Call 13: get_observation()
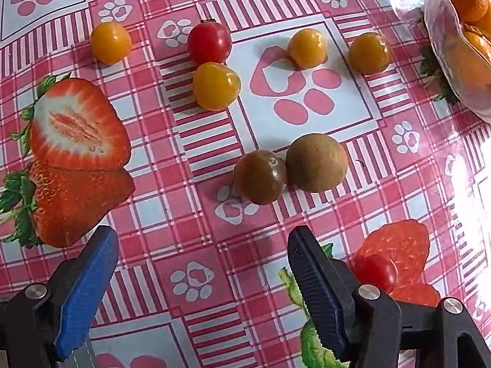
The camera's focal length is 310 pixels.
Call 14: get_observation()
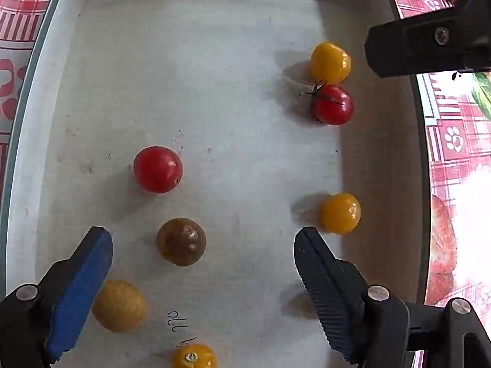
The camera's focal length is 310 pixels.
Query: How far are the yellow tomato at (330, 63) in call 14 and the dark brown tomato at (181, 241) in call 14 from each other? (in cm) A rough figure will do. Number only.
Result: 12
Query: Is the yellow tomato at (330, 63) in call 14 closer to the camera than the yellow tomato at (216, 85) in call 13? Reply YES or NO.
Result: NO
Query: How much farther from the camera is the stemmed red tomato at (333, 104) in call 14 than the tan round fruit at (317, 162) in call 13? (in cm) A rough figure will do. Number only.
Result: 3
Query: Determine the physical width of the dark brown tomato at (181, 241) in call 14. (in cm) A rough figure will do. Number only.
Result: 2
